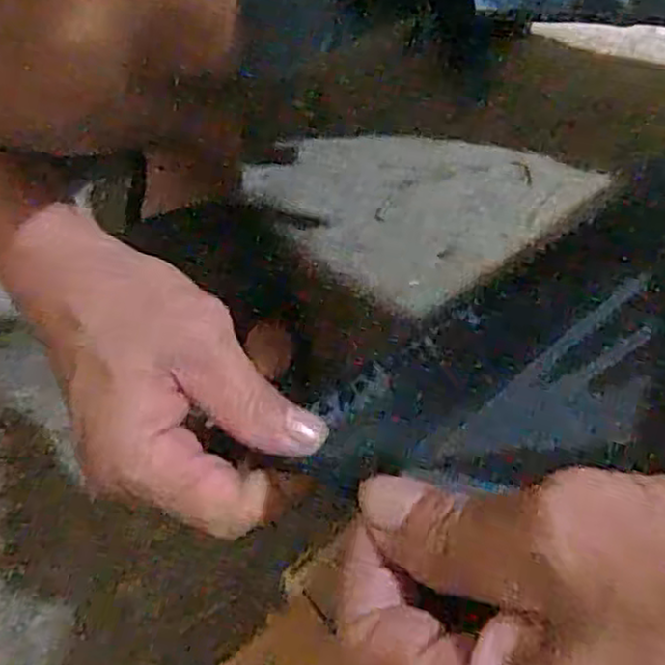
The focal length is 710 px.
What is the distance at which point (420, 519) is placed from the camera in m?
0.187

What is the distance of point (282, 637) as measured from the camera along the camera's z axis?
0.888ft

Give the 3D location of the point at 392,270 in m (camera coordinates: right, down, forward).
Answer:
(0.042, -0.049, 0.516)

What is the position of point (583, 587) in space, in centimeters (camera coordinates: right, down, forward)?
(4.8, 4.8, 14.8)

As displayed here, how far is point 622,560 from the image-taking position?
0.482 feet

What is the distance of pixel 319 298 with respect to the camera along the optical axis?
51.4 centimetres

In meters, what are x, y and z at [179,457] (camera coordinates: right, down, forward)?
(-0.051, 0.039, 0.238)

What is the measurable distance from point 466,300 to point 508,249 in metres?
0.052

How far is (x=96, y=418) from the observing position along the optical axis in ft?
0.775

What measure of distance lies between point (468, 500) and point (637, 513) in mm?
42

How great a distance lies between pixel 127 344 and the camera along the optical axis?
23.8cm

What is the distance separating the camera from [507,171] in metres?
0.547

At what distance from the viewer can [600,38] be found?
632 millimetres

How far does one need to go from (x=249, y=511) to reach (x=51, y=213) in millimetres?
130

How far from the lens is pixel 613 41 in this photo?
0.630 meters
